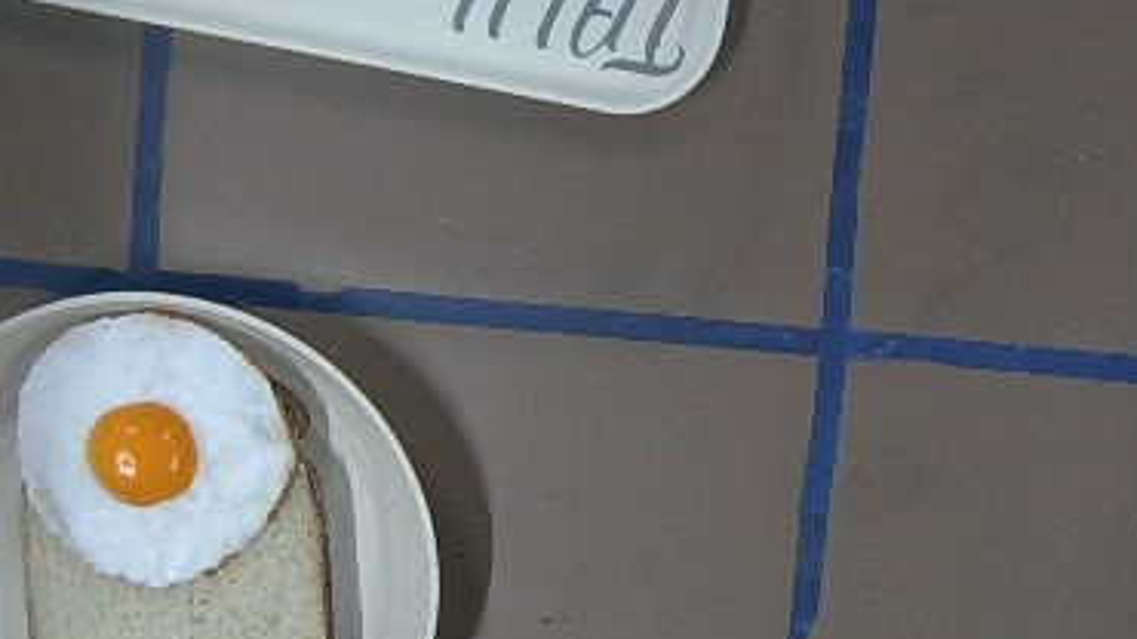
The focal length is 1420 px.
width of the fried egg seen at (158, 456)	0.093 metres
